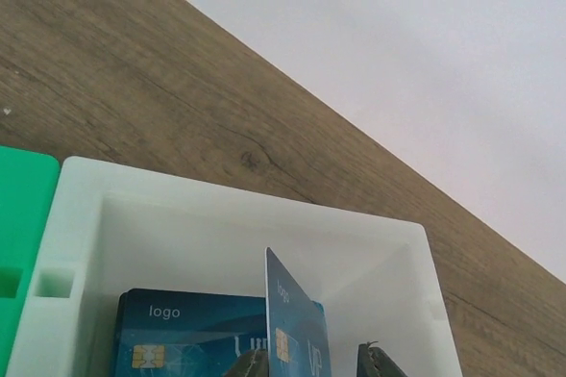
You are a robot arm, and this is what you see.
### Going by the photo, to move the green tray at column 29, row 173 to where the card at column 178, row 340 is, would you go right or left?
Right.

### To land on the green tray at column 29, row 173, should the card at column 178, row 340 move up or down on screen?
Up.

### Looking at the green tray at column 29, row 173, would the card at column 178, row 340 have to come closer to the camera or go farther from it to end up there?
Closer.

